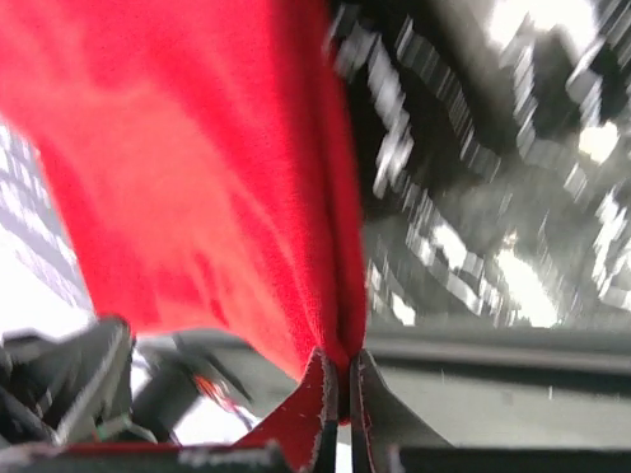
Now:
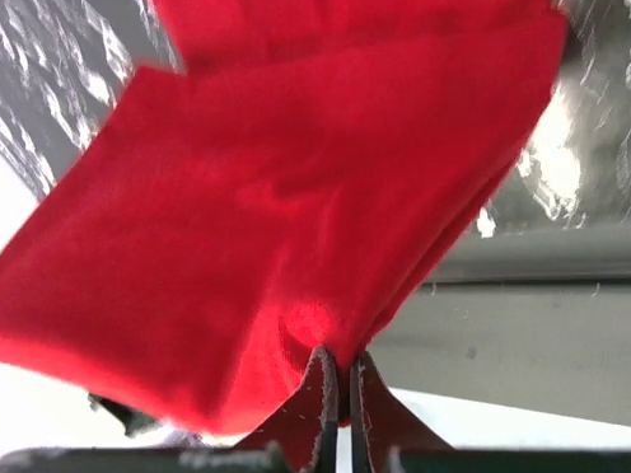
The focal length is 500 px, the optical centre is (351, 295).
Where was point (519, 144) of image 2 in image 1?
[358, 282]
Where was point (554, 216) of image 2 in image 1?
[477, 311]
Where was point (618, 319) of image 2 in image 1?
[584, 425]
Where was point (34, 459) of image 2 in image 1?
on the gripper
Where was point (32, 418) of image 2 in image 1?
hidden
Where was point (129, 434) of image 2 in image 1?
out of view
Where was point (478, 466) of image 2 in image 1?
on the gripper
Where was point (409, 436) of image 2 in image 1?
on the gripper
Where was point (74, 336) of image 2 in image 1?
out of view
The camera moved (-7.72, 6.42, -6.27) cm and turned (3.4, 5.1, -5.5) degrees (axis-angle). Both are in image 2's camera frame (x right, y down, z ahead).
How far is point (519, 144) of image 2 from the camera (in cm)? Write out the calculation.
In image 1: (358, 282)
Lens distortion: small
With the camera's turn undone = (358, 282) rotated by (-3.4, -5.1, 5.5) degrees = (313, 310)
Parallax in x = 313 - 519 = -206 px
Pixels from centre = 313 - 351 = -38 px
Depth = (focal length × move right - pixels from centre × move ahead) / parallax = (500 × (-7.72) - (-38) × (-6.27)) / (-206) = (-3860 - 238.26) / (-206) = -4098.26 / (-206) = 19.9 cm
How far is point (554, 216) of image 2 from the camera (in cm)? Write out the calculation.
In image 1: (477, 311)
Lens distortion: small
With the camera's turn undone = (477, 311) rotated by (-3.4, -5.1, 5.5) degrees = (428, 350)
Parallax in y = 350 - 216 = 134 px
Pixels from centre = 350 - 295 = 55 px
Depth = (focal length × move down - pixels from centre × move ahead) / parallax = (500 × 6.42 - 55 × (-6.27)) / 134 = (3210 - (-344.85)) / 134 = 3554.85 / 134 = 26.5 cm
